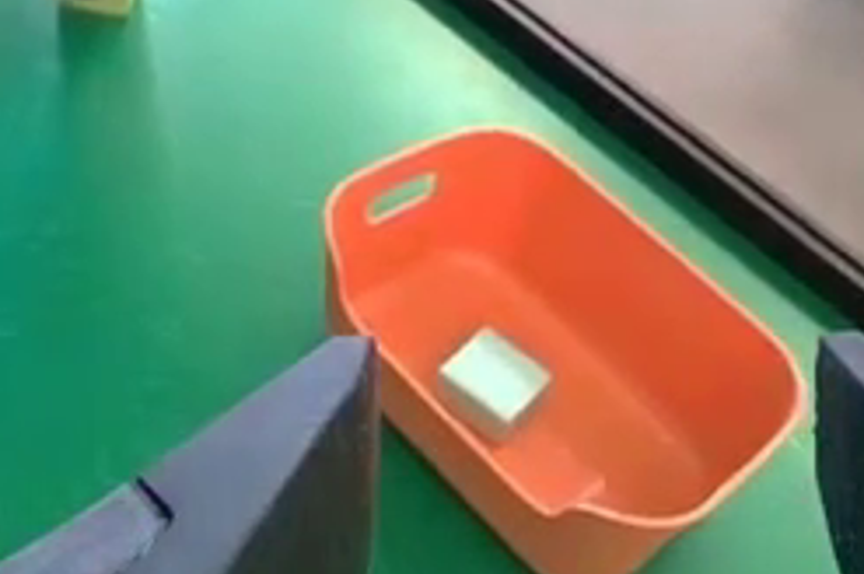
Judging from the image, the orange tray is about 16 cm long.
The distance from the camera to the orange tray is 43 cm.
